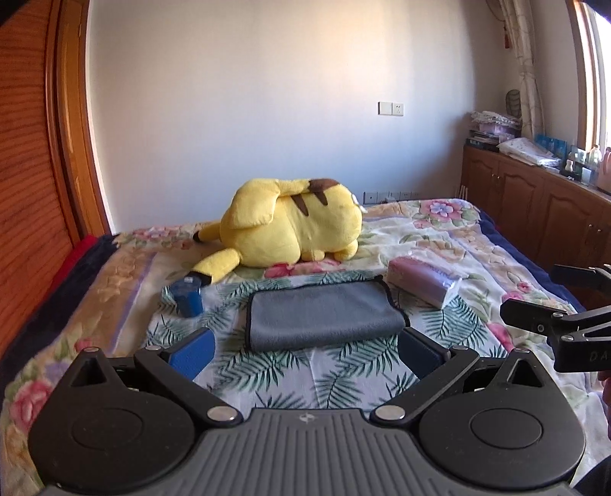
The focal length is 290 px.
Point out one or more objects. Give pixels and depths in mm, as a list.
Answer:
- yellow plush toy [294,225]: 718 mm
- pink wrapped pack [424,281]: 549 mm
- blue cylinder [189,298]: 507 mm
- grey towel [325,313]: 531 mm

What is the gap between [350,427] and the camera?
55 mm

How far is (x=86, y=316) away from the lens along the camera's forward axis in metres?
0.496

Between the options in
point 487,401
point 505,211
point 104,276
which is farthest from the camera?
point 505,211

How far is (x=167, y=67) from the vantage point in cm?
119.4

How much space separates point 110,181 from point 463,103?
7.857ft

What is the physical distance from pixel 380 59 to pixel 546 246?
4.577 ft

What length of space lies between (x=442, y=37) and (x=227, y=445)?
2.139 meters

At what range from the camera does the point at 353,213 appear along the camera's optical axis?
72.6cm

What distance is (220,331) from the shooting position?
503 millimetres

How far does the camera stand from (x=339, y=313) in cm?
52.9

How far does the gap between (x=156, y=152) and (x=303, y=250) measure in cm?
130.6

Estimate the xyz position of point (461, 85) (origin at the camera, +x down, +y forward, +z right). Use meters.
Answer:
(-1.201, 1.422, 1.034)

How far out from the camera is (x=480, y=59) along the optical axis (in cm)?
131.6

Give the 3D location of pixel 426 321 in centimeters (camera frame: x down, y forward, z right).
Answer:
(11.1, 50.9, 22.8)

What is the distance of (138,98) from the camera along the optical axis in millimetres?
1249

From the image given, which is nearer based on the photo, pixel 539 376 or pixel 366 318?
pixel 539 376
